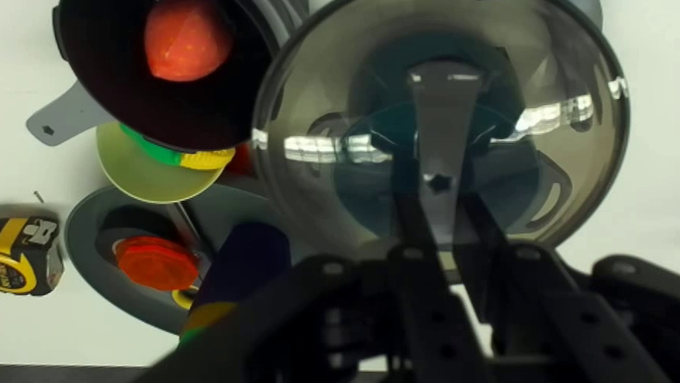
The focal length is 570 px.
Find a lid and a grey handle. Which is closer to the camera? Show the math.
Lid: pixel (445, 81), depth ≈ 15.6 cm
Grey handle: pixel (73, 114), depth ≈ 32.8 cm
Compare the depths: 15.6 < 32.8
Closer: lid
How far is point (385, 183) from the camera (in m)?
0.176
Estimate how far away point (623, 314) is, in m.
0.114
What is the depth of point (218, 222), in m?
0.458
